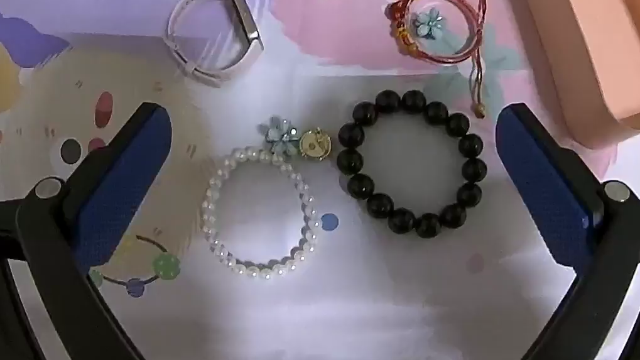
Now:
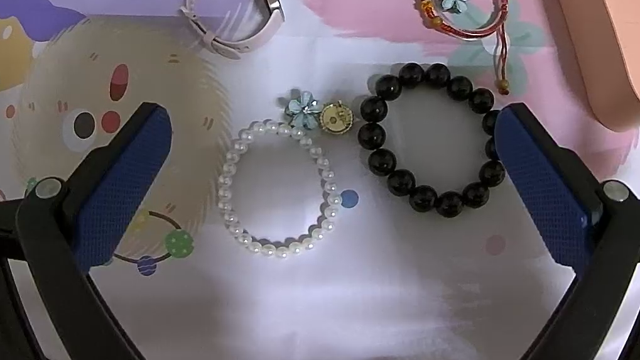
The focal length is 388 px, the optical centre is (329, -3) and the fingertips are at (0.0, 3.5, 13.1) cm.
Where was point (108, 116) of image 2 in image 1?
[94, 143]
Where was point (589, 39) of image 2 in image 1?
[564, 60]
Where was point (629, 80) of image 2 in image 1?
[603, 100]
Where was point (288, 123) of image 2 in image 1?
[268, 149]
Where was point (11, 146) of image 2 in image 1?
[0, 170]
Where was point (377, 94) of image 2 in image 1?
[354, 121]
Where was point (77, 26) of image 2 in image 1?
[62, 53]
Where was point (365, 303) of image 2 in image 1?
[350, 320]
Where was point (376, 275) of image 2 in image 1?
[359, 294]
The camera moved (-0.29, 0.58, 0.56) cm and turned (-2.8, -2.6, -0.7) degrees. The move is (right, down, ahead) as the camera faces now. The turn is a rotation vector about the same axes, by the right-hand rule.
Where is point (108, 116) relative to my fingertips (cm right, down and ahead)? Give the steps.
In image 1: (94, 143)
Lens distortion: too large to triangulate
Depth: about 18.8 cm
Right of the camera: about -12.6 cm
Down from the camera: about 6.8 cm
From the fingertips = (right, down, depth) - fingertips = (-12.6, 6.8, 18.8) - (0.0, 3.5, 13.1) = (-12.6, 3.3, 5.7) cm
Between the fingers? no
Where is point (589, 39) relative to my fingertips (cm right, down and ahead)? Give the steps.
In image 1: (564, 60)
Lens distortion: too large to triangulate
Depth: about 20.7 cm
Right of the camera: about 16.7 cm
Down from the camera: about 2.7 cm
From the fingertips = (right, down, depth) - fingertips = (16.7, 2.7, 20.7) - (0.0, 3.5, 13.1) = (16.7, -0.8, 7.6) cm
Between the fingers? no
